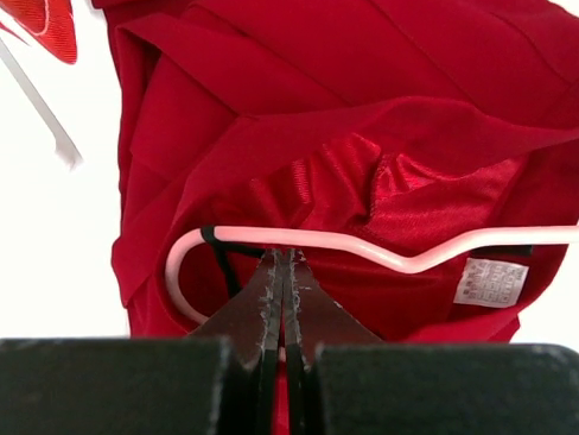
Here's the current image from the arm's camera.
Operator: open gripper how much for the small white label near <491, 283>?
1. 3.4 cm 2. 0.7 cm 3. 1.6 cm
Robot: 1
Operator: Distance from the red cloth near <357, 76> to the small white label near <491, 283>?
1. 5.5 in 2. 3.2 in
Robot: 1
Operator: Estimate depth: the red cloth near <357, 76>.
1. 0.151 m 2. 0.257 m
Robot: 2
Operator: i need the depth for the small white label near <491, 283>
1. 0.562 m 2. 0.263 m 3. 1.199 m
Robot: 2
